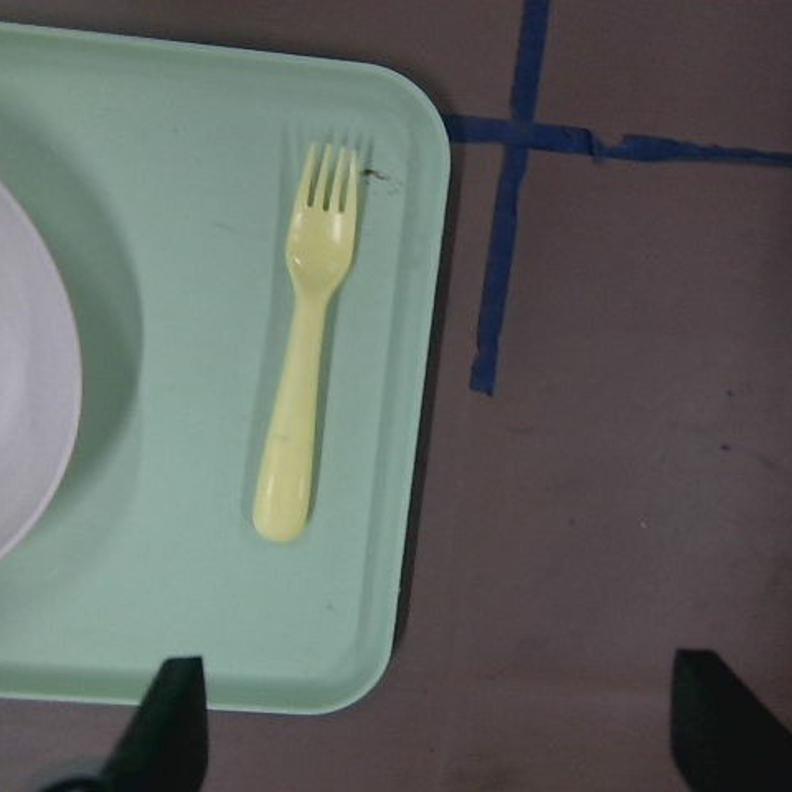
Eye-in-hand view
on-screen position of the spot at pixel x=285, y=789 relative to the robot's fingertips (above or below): Below.
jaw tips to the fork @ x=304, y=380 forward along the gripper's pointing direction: 15.2 centimetres.
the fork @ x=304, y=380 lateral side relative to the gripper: Left.
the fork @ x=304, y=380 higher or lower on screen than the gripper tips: Higher.
